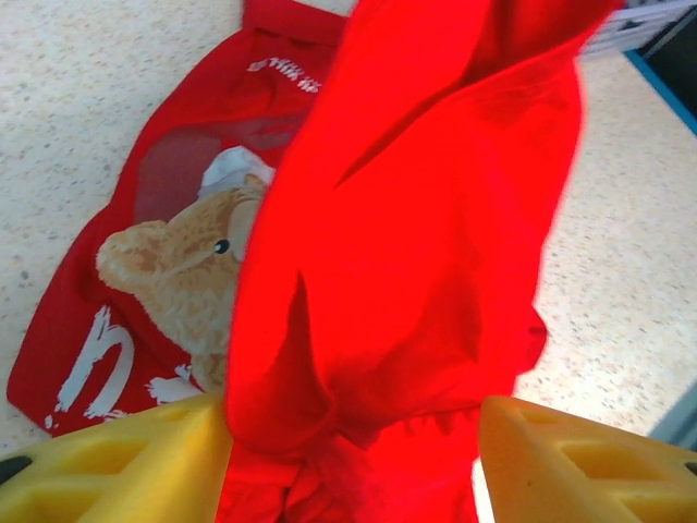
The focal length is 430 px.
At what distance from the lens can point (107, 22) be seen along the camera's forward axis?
13.00 inches

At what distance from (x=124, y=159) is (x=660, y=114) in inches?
23.93

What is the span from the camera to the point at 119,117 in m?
0.300

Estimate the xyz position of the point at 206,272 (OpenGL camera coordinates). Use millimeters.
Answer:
(-79, -7, -235)

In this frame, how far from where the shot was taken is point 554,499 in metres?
0.061

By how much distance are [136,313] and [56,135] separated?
0.487ft

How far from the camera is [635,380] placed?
0.340 metres

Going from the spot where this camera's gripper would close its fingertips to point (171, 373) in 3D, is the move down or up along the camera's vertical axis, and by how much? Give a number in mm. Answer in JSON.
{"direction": "down", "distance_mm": 25}

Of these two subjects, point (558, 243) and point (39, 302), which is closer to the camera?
point (39, 302)

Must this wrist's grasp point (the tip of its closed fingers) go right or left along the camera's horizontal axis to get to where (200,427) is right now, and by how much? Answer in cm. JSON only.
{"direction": "left", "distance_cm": 2.8}

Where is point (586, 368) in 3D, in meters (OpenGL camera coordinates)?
(0.188, -0.085, -0.331)

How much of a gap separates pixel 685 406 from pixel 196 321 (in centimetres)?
39.1

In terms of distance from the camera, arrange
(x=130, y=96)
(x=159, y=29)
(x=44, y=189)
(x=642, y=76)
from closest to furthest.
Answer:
(x=44, y=189) → (x=130, y=96) → (x=159, y=29) → (x=642, y=76)

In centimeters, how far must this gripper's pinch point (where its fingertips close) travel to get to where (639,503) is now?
5.3

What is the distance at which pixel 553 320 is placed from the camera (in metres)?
0.342

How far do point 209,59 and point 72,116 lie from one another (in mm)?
107

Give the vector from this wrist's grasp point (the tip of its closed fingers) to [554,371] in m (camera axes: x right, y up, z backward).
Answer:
(0.156, -0.050, -0.228)

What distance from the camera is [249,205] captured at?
24.2cm

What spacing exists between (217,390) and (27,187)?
0.181 meters

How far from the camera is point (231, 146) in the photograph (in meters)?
0.280

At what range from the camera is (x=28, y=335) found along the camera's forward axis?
0.220 meters

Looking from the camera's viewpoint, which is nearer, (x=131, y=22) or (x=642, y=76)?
(x=131, y=22)

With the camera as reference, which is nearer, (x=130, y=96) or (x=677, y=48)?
(x=130, y=96)

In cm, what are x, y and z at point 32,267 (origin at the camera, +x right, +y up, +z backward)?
(-18.3, -0.4, -24.3)

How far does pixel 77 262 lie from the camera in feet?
0.773

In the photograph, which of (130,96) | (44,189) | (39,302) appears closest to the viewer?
(39,302)

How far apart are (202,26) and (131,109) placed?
109 mm
